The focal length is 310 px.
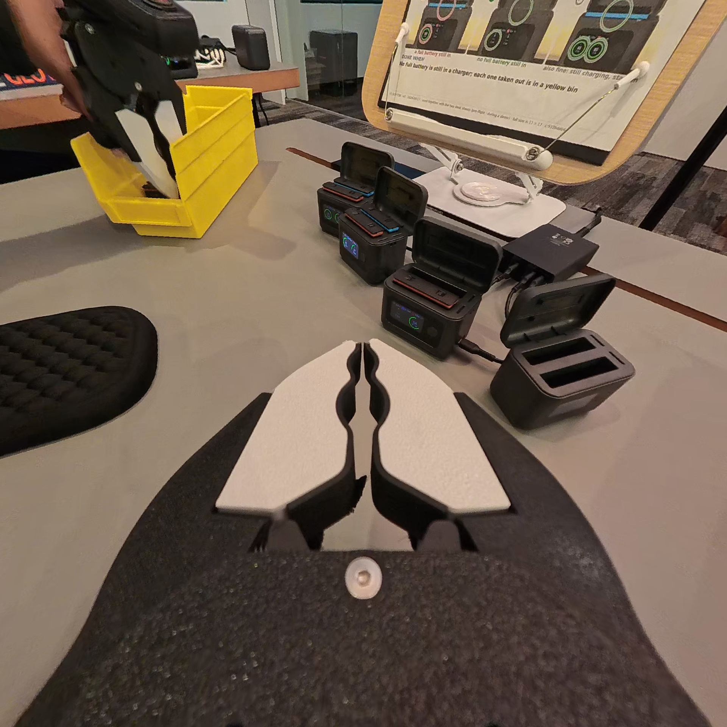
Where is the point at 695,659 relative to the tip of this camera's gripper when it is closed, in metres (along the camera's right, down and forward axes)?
(0.164, 0.155, 0.007)

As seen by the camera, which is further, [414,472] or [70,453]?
[70,453]

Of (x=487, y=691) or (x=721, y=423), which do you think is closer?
(x=487, y=691)

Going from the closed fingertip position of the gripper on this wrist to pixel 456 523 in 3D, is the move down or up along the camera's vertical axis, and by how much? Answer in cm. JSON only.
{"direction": "down", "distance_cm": 4.1}

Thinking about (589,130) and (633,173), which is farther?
(633,173)

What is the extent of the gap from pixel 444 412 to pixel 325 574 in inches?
2.08

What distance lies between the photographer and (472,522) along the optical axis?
0.061 metres

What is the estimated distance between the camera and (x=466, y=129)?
34.6 cm

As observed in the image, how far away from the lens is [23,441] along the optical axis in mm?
207

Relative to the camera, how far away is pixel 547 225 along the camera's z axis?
37.9 centimetres

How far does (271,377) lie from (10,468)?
177mm

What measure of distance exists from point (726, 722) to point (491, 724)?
0.216 meters

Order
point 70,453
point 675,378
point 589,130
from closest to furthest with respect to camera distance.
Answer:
point 70,453 → point 675,378 → point 589,130

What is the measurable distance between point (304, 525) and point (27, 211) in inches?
24.75

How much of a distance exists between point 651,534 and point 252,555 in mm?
247

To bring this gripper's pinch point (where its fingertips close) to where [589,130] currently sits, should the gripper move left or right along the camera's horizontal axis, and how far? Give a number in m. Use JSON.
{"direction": "right", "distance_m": 0.212}

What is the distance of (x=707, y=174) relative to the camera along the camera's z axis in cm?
248.3

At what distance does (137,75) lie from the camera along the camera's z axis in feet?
0.933

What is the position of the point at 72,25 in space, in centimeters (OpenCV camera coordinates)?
(-23.2, -26.9, 24.3)

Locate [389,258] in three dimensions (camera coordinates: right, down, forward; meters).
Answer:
(0.027, -0.110, 0.318)

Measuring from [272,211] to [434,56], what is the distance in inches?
10.57

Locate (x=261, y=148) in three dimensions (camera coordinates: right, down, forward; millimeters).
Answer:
(-203, -429, 609)

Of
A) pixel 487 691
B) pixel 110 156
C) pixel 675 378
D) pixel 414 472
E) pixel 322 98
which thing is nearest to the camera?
pixel 487 691

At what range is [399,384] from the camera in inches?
3.93

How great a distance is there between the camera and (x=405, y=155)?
609 mm

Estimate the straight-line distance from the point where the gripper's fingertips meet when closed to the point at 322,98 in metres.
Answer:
4.910

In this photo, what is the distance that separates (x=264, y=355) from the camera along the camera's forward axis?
0.271 m
